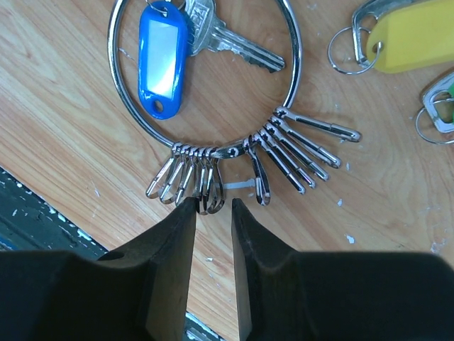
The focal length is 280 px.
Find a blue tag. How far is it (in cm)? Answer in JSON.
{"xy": [163, 30], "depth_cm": 10.8}
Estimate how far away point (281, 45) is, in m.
0.11
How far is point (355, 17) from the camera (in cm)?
10.0
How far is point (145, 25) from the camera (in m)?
0.11
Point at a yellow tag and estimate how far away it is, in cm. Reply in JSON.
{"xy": [415, 33], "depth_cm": 9.6}
